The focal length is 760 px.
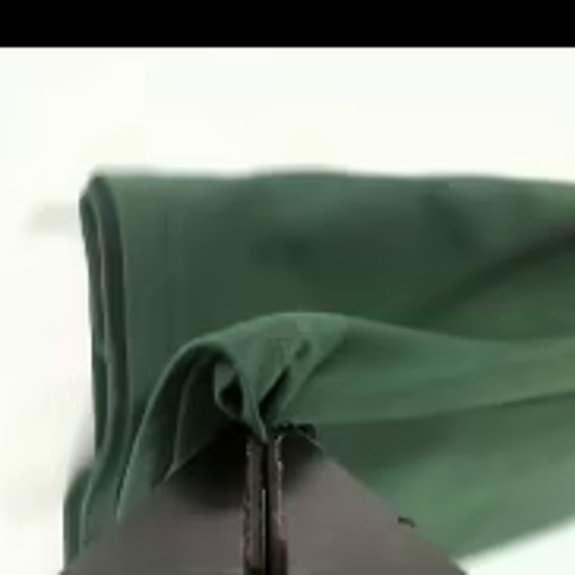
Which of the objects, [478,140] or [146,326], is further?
[478,140]

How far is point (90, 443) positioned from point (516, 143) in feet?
0.701

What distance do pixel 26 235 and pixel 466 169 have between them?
0.178 metres

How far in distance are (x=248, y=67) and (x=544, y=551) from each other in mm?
266

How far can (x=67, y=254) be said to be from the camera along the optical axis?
219 mm

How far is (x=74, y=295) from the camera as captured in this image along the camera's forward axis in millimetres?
221

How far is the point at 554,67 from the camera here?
33.3 centimetres

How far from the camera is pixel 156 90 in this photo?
0.232 m

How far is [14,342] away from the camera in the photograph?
0.695ft

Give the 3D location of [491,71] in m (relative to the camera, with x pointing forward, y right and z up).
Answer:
(0.312, 0.082, 0.087)

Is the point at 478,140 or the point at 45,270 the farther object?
the point at 478,140

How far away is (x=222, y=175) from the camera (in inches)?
9.68

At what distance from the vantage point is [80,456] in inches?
8.87

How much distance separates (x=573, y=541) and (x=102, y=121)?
304mm

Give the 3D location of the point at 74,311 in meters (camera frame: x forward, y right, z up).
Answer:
(0.221, -0.062, -0.007)

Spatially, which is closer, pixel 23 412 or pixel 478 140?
pixel 23 412

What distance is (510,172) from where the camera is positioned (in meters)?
0.325

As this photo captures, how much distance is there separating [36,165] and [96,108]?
0.025m

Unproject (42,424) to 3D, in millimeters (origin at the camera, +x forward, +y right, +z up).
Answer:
(218, -71, -40)

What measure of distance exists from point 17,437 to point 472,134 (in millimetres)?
207

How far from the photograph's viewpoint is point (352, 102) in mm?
274
